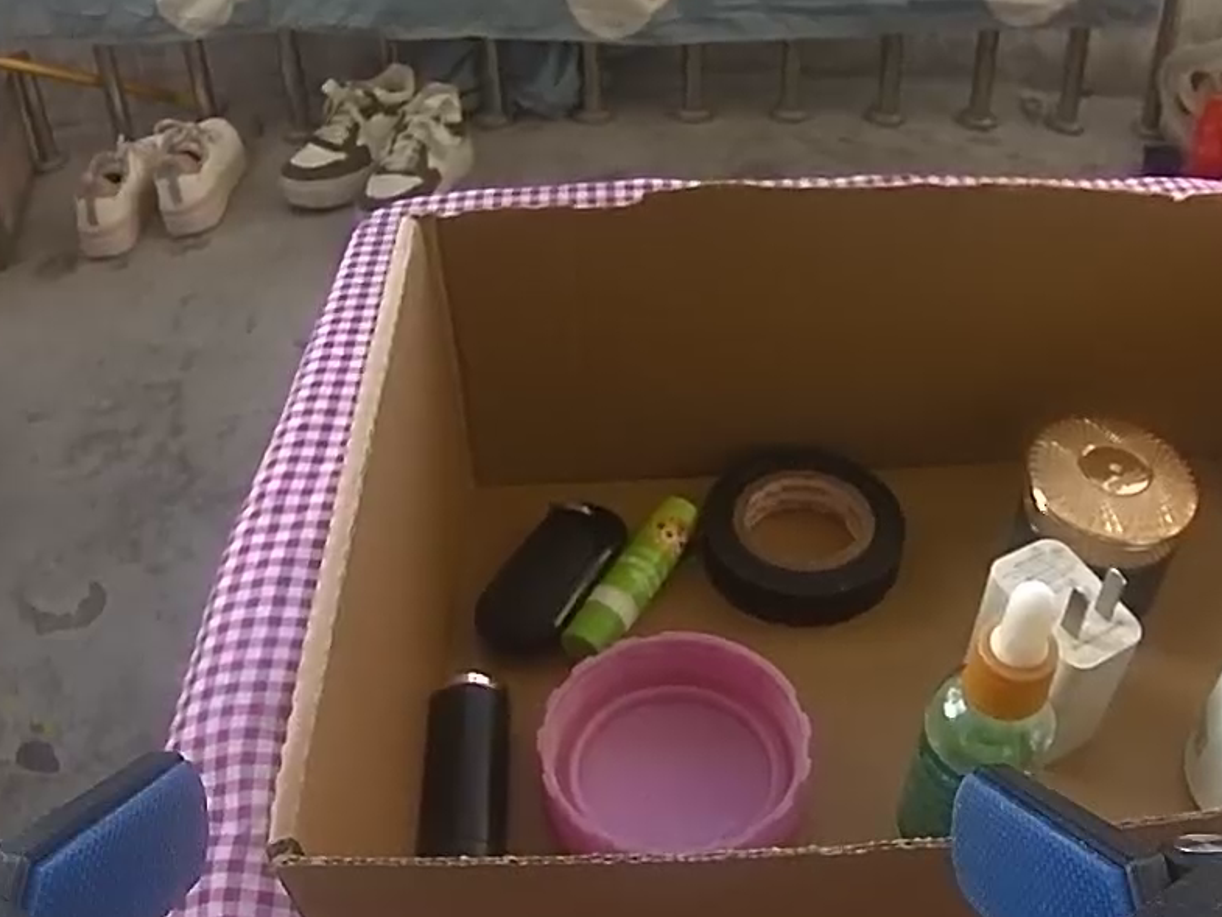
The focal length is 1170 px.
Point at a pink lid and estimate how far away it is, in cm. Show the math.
Position in the image: (674, 743)
Opposite edges: (536, 744), (811, 744)
Span in the image = 811 - 536 = 275 px
Actual span: about 7.4 cm
Depth = focal length * actual span / span in the image = 1170 * 7.4 / 275 = 31.5 cm
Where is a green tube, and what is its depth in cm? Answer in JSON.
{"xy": [632, 572], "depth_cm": 35.7}
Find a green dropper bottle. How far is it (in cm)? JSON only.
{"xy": [990, 709], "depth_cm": 25.1}
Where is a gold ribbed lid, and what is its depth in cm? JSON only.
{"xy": [1110, 483], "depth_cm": 33.3}
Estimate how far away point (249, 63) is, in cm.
157.2
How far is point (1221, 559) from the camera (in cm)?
35.9
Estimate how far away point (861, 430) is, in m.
0.39
